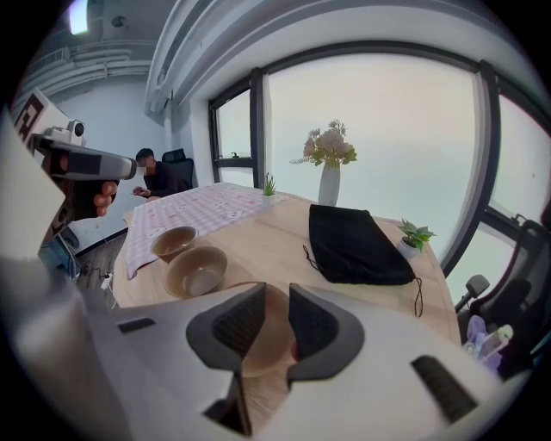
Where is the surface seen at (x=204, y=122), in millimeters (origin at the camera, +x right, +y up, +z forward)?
(-1003, 1301, 1373)

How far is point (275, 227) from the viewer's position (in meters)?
0.405

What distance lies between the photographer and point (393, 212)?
2.260 ft

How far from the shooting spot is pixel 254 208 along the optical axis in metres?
0.546

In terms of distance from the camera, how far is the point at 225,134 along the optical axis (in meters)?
1.457

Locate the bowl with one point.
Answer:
[269, 343]

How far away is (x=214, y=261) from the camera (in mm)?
232

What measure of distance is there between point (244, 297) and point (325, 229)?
0.339 m

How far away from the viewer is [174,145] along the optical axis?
5.370ft

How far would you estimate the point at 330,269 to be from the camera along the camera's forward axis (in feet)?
0.762

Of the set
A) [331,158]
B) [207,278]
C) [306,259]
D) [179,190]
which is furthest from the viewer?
[179,190]

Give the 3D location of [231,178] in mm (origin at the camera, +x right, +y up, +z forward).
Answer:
(-644, 548, 1651)

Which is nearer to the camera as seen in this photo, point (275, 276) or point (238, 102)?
point (275, 276)

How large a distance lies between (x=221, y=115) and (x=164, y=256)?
1.897 meters

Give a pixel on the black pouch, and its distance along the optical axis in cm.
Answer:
(356,245), 30.3 cm

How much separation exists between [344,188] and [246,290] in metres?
0.952

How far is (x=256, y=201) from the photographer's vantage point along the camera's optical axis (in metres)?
0.611

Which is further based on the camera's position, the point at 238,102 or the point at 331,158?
the point at 238,102

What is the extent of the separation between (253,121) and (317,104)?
0.576 meters
